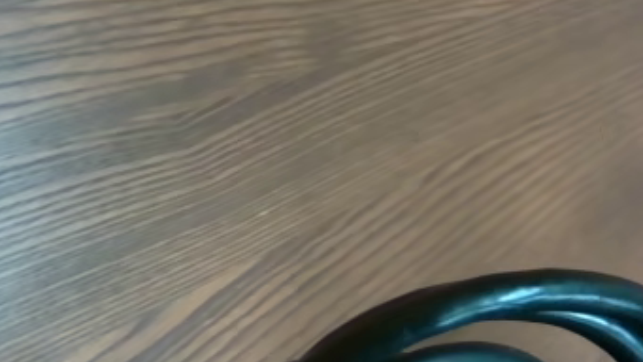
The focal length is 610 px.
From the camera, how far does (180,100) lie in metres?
0.334

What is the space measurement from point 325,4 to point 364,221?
14.4 centimetres

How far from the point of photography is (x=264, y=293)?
1.129 feet

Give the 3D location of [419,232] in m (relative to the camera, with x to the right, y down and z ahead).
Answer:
(0.066, 0.037, 0.434)

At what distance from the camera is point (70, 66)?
0.298 metres

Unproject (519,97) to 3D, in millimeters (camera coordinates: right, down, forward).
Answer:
(160, -67, 538)

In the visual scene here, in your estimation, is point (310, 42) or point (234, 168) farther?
point (310, 42)

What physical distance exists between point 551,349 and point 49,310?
1.293 feet

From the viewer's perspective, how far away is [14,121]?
275 mm

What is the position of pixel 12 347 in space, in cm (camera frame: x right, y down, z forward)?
(-13.8, 7.4, 25.3)

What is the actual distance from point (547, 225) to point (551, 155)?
0.062 m

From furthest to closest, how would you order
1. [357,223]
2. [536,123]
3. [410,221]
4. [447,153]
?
[536,123] → [447,153] → [410,221] → [357,223]

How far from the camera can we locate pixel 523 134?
20.97 inches

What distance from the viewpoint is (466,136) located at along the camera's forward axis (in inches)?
19.13

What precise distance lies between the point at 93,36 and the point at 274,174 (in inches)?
4.95

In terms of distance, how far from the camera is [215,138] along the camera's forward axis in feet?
1.128

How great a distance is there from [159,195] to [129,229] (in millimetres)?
25

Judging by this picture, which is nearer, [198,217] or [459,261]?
[198,217]

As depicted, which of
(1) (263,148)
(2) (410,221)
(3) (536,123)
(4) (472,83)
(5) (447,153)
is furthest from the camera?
(3) (536,123)

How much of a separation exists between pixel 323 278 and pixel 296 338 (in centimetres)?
4.1

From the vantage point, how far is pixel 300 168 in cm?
37.8

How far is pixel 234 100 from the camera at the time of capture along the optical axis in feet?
1.170
